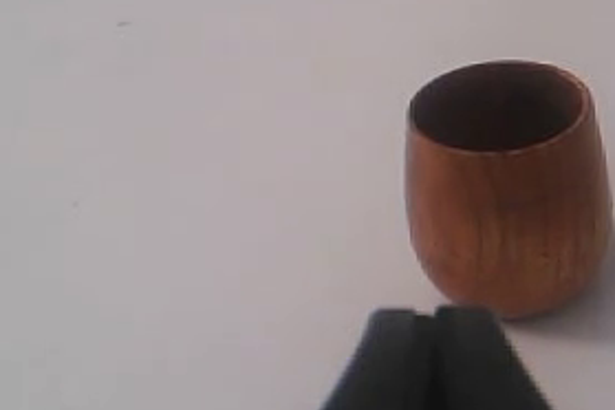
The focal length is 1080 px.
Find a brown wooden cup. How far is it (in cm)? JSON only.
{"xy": [505, 186], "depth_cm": 35.9}
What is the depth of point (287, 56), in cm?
61.0
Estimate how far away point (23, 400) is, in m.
0.395
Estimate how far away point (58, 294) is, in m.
0.447
